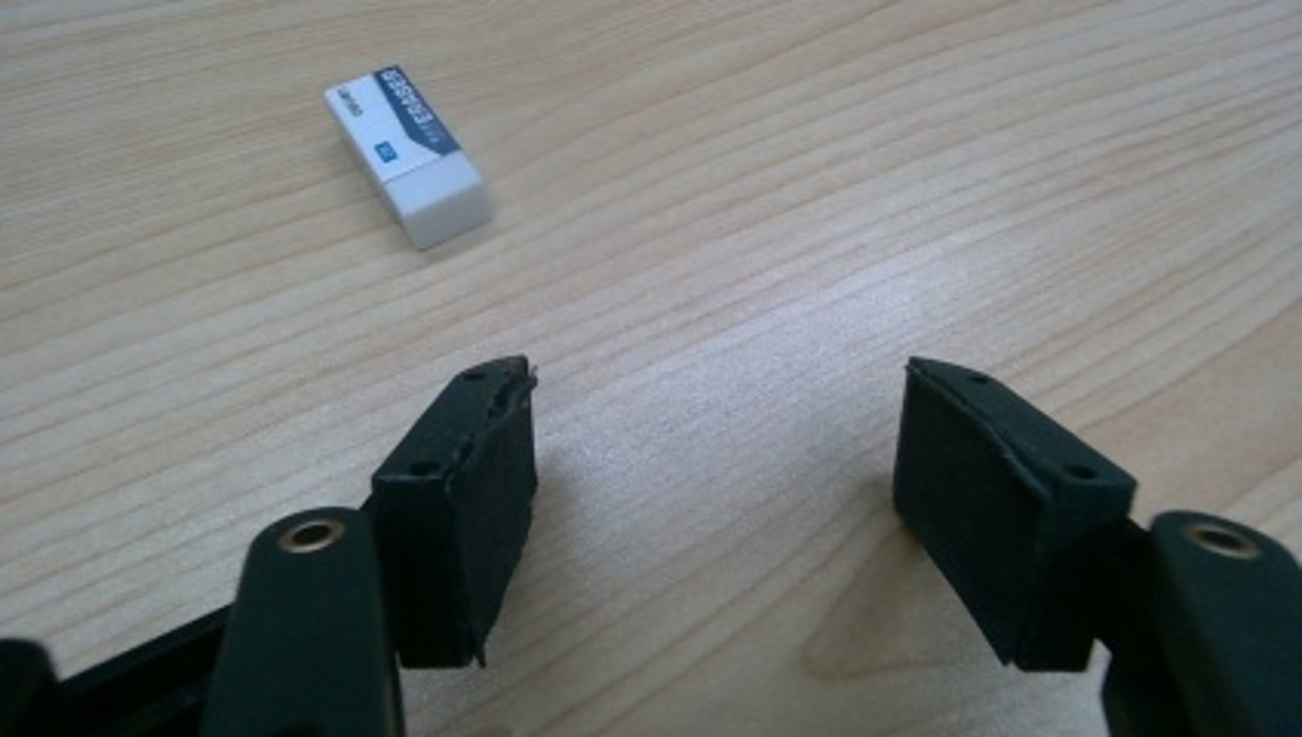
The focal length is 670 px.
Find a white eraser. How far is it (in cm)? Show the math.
Location: (428, 176)
Edge pixels: (371, 178), (447, 131)
Size in the image = sqrt((447 - 371)^2 + (178 - 131)^2) = 89 px
Real size: about 1.8 cm
Depth = focal length * real size / size in the image = 670 * 1.8 / 89 = 13.6 cm
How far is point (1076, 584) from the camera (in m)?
0.06
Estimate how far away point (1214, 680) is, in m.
0.05
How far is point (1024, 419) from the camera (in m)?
0.07
